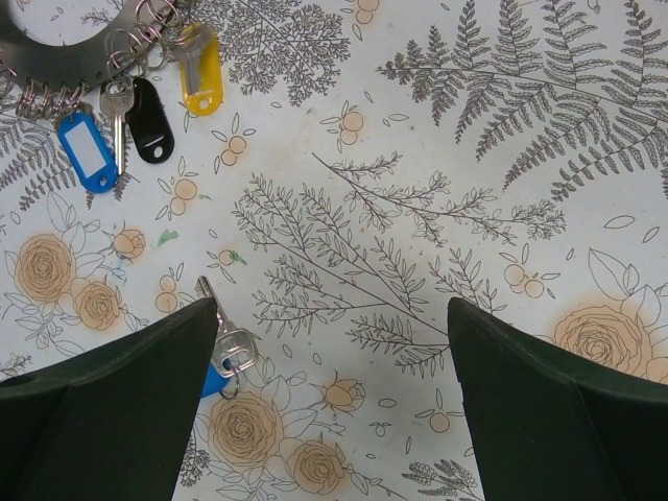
Gust hitting the yellow-tagged key at pixel x=195, y=52 on its centre-facing side: would it move right or left in the photo? Left
Suppose the blue tag at pixel x=81, y=141 stays put and the yellow-tagged key at pixel x=195, y=52 gets nudged away from it. Seen from the camera, does the yellow-tagged key at pixel x=195, y=52 slide right or left? Right
If the screen darkens row by row starting at the bottom, which of the blue tag at pixel x=81, y=141 or the yellow-tagged key at pixel x=195, y=52 goes dark first? The blue tag
If something struck the blue tag at pixel x=81, y=141 on its left as seen in the photo, would the blue tag at pixel x=81, y=141 move toward the edge or the middle of the frame? The middle
Which is nearer to bumping into the bottom border of the picture: the yellow-tagged key at pixel x=195, y=52 or the blue tag at pixel x=81, y=141? The blue tag
